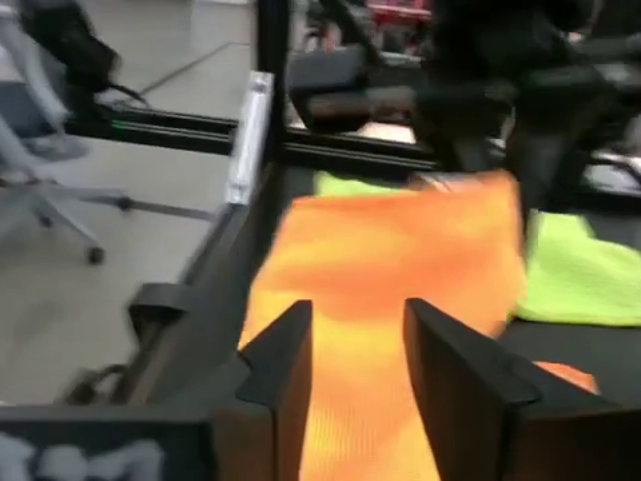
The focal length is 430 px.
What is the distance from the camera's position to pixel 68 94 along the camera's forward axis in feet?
1.737

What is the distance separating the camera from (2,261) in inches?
61.28

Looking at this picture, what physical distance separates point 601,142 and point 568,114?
4.2 cm

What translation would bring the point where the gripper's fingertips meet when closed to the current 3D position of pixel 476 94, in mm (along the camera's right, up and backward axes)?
(55, 80, -72)

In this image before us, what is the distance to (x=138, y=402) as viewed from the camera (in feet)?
0.827

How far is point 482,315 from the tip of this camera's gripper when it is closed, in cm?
8.2

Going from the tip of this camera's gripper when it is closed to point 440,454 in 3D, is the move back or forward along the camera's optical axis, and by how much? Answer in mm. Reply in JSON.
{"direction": "back", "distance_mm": 26}

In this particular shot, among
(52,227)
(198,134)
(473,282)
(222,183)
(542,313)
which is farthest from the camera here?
(222,183)

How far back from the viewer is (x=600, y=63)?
179mm

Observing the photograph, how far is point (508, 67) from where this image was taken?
17.7cm

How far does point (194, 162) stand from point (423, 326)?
2430mm

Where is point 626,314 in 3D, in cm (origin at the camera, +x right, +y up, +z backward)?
(24.5, -5.9, -34.7)

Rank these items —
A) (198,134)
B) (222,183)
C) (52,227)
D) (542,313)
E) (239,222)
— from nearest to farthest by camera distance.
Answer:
(542,313)
(239,222)
(198,134)
(52,227)
(222,183)

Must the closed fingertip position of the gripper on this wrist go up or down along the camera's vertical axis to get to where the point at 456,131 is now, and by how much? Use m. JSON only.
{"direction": "up", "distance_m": 0.065}

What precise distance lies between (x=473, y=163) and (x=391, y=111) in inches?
1.68

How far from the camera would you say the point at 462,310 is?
0.171m

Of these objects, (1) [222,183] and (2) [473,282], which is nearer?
(2) [473,282]

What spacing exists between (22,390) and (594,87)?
1409 mm

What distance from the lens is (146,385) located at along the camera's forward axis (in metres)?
0.262

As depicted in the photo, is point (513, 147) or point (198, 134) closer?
point (513, 147)

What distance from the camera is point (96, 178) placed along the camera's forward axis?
2116mm

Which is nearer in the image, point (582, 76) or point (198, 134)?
point (582, 76)

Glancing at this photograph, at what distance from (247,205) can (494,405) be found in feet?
1.313

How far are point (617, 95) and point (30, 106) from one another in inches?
66.63

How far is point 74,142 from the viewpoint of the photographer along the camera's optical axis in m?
1.443

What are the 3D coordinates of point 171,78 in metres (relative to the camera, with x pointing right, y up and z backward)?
(-1.127, 1.225, -3.254)

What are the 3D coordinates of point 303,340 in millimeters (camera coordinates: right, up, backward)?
(-3, -19, -83)
